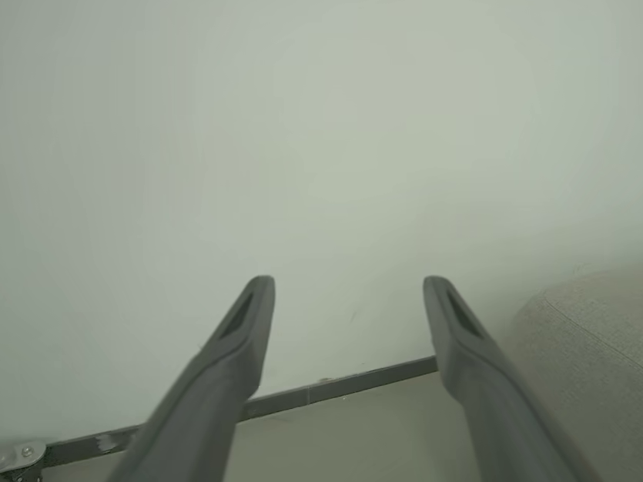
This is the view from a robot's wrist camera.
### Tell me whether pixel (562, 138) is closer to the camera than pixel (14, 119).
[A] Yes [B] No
B

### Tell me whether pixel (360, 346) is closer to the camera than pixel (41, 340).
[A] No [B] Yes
A

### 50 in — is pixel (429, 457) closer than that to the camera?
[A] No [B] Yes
B

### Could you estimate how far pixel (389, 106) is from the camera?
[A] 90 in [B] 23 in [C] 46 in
B

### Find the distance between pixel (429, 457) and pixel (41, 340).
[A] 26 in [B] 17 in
A

